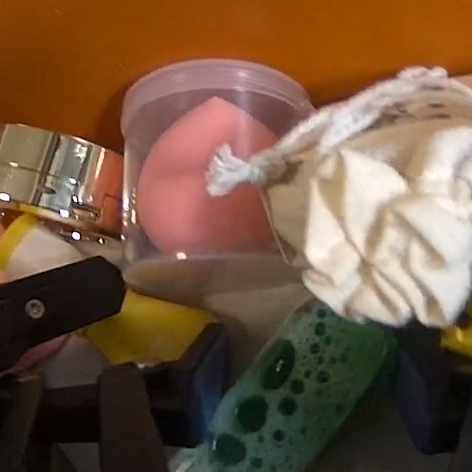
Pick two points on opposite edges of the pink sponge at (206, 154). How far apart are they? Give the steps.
Physical size ~ 4.4 cm
Edge pixels: (203, 253), (208, 99)
Apparent size = sqrt((208 - 203)**2 + (253 - 99)**2) = 154 px
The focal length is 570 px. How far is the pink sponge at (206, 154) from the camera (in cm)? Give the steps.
Depth = focal length * physical size / apparent size = 570 * 4.4 / 154 = 16.3 cm
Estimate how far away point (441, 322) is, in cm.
10.6
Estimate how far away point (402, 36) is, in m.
0.158
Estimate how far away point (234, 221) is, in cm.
15.3
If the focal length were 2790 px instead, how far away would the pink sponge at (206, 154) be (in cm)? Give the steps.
Depth = focal length * physical size / apparent size = 2790 * 4.4 / 154 = 79.7 cm
